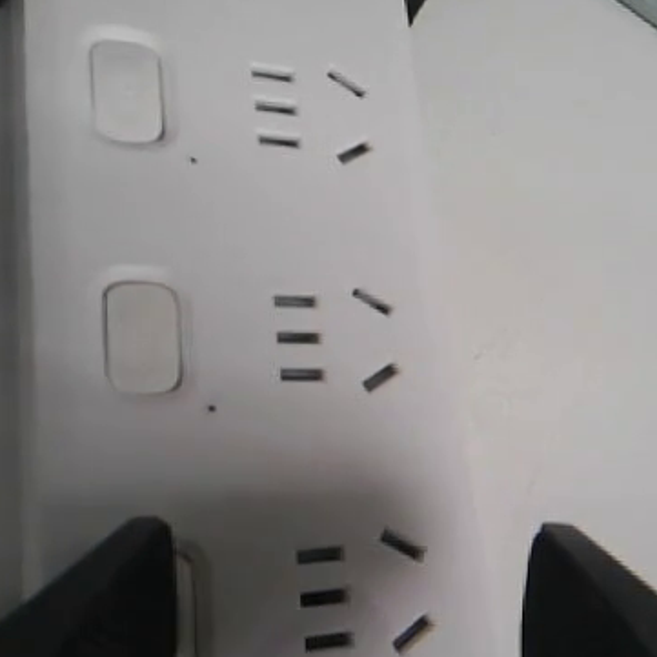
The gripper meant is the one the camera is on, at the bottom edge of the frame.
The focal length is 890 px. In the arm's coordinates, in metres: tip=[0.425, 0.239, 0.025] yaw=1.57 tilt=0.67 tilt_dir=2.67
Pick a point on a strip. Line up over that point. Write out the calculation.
Strip: at (286, 439)
Going straight down, the gripper lands at: (297, 628)
Gap right in the image ≈ -0.002 m
Gap up in the image ≈ 0.030 m
Image right, in the arm's axes = (cos(yaw), sin(yaw)) = (cos(1.57), sin(1.57)) = (0.001, 1.000)
Image up, in the arm's axes = (-sin(yaw), cos(yaw)) = (-1.000, 0.001)
Move = gap right × image right + gap up × image up = -0.002 × (0.001, 1.000) + 0.030 × (-1.000, 0.001) = (-0.030, -0.002) m
Goal = tip + move = (0.425, 0.239) + (-0.030, -0.002) = (0.395, 0.237) m
Length of the move = √((-0.030)² + (-0.002)²) = 0.030 m
Lined up already (within 0.02 m)? 0.030 ≥ 0.02, so no
